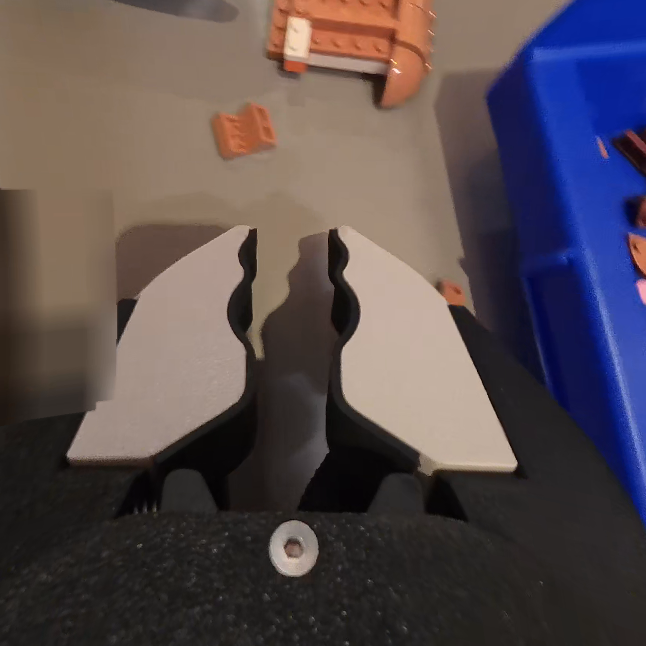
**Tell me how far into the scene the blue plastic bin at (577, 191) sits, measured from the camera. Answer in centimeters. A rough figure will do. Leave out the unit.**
12

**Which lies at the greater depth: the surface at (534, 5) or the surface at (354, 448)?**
surface at (534, 5)

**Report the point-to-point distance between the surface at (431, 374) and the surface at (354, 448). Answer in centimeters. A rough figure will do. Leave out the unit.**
2

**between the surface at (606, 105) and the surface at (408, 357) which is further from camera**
surface at (606, 105)

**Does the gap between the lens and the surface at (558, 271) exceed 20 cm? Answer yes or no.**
No.

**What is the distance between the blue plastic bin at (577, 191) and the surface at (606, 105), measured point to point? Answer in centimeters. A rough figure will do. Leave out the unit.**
6

